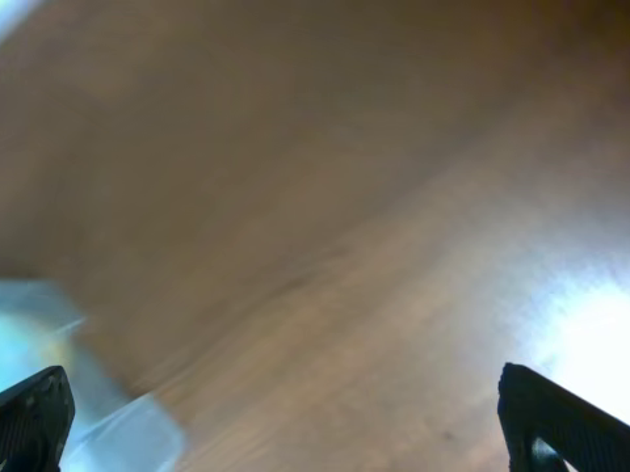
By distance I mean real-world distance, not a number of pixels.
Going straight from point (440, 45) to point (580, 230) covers 21.1 cm.
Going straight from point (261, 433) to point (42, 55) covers 46.0 cm.
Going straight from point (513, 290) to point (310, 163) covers 22.2 cm.
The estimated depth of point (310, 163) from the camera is 41.4 cm.
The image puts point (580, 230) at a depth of 40.2 cm.
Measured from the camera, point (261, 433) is 42.3 cm away.
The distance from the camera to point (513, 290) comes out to 40.6 cm.
